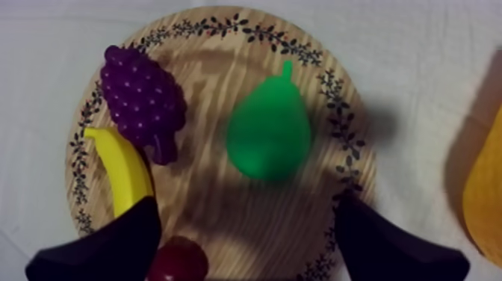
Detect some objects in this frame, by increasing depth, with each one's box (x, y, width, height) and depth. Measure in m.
- orange object: [463, 109, 39, 158], 0.178 m
- green toy pear: [226, 61, 86, 120], 0.187 m
- red toy apple: [148, 236, 60, 45], 0.210 m
- purple toy grapes: [100, 46, 87, 118], 0.218 m
- yellow toy banana: [84, 128, 69, 89], 0.226 m
- round wooden plate: [66, 7, 309, 273], 0.236 m

